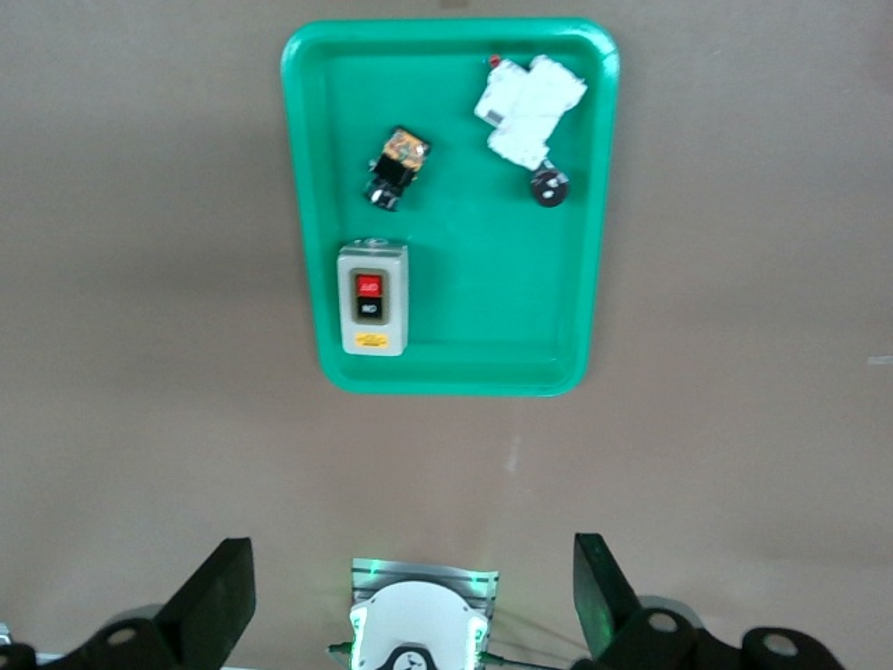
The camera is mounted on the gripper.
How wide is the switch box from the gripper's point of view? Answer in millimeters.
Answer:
60
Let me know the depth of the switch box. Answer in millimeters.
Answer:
465
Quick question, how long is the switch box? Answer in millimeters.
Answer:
106
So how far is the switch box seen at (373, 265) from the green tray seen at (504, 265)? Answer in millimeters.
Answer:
127
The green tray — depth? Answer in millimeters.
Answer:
512
